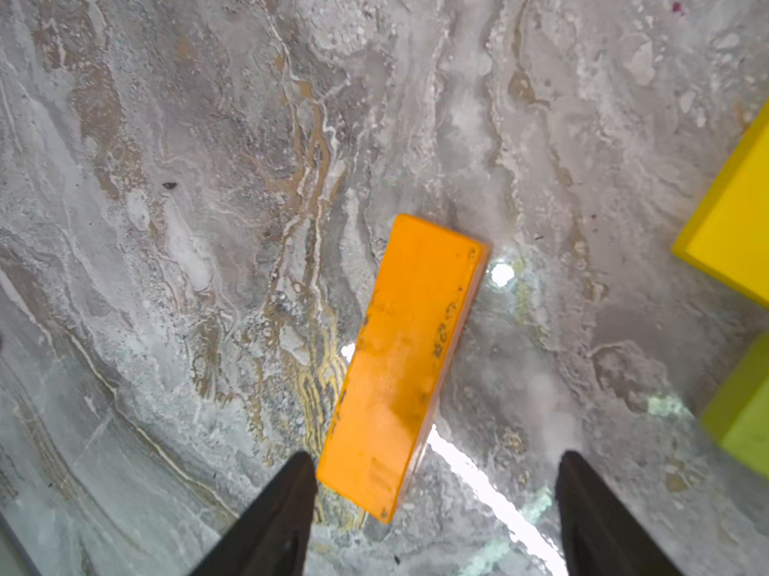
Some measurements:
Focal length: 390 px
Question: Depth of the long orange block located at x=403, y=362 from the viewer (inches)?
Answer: From the viewpoint of this photo, the long orange block located at x=403, y=362 is 5 in away.

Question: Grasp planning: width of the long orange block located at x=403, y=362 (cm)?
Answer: The real-world width of the long orange block located at x=403, y=362 is close to 3 cm.

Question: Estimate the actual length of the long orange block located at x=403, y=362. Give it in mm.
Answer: From one end to the other, the long orange block located at x=403, y=362 is roughly 87 mm.

